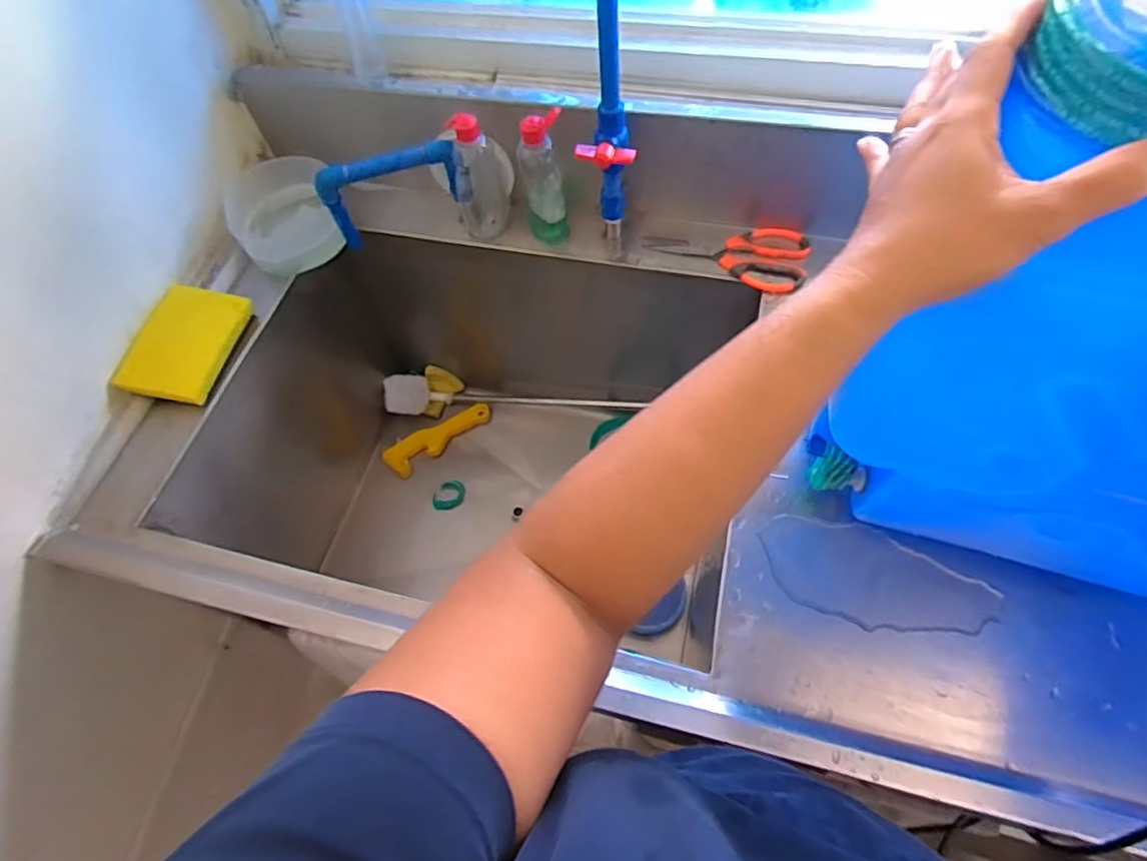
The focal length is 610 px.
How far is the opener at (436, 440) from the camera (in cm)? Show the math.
Edges: (390, 468), (486, 403)
Physical size ~ 20.6 cm
Apparent size = sqrt((486 - 390)**2 + (468 - 403)**2) = 116 px
Depth = focal length * physical size / apparent size = 610 * 20.6 / 116 = 108.3 cm
